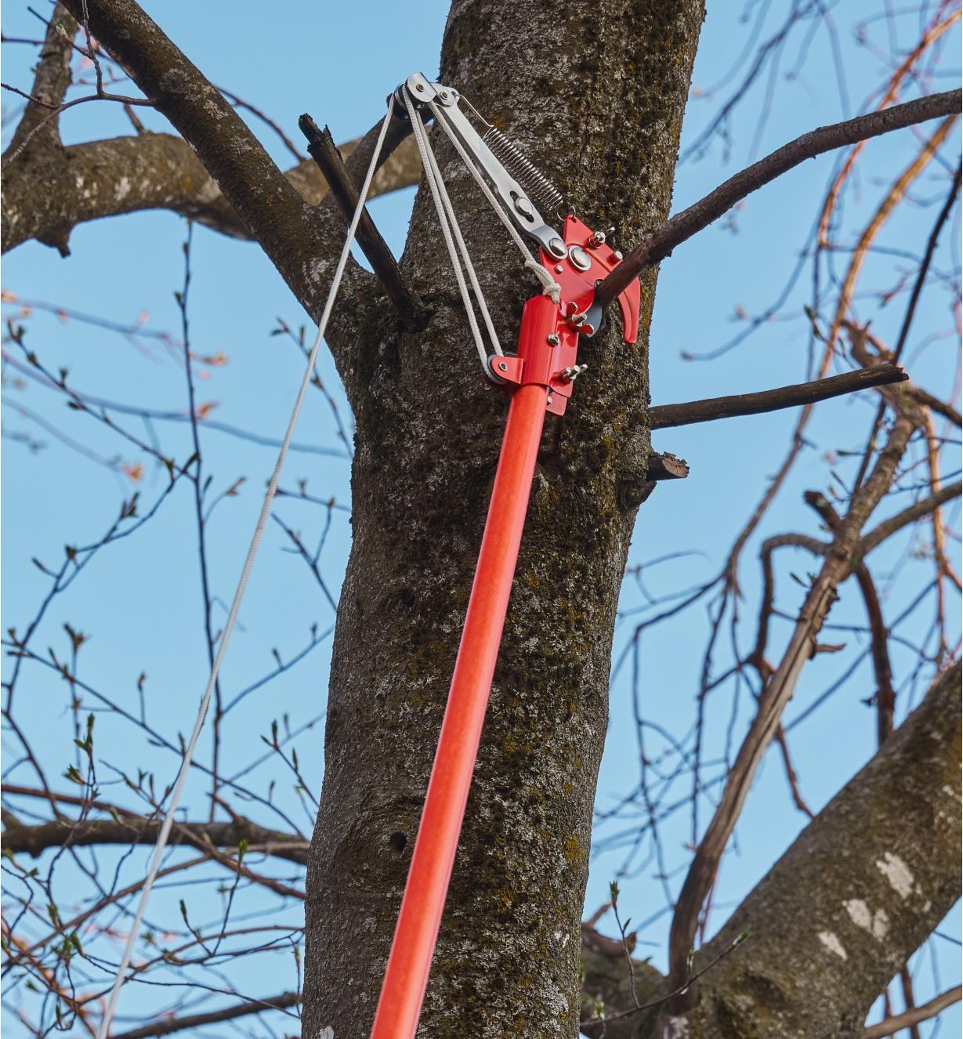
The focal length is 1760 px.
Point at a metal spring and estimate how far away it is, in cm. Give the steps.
Pixel: (525, 171)
Edge pixels: (486, 130), (561, 211)
Size in pixels = √((561 − 486)² + (211 − 130)²) = 110 px
Actual size ≈ 7.7 cm
Depth = focal length × actual size / size in pixels = 1760 × 7.7 / 110 = 123.2 cm
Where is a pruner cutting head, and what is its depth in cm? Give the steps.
Pixel: (523, 206)
Edge pixels: (415, 73), (636, 337)
Size in pixels = √((636 − 415)² + (337 − 73)²) = 344 px
Actual size ≈ 24.0 cm
Depth = focal length × actual size / size in pixels = 1760 × 24.0 / 344 = 122.8 cm
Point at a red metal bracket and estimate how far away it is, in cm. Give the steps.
Pixel: (566, 317)
Edge pixels: (535, 383), (602, 236)
Size in pixels = √((602 − 535)² + (383 − 236)²) = 162 px
Actual size ≈ 10.9 cm
Depth = focal length × actual size / size in pixels = 1760 × 10.9 / 162 = 118.4 cm
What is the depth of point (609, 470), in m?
1.208
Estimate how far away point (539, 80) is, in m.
1.324
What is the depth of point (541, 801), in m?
1.101
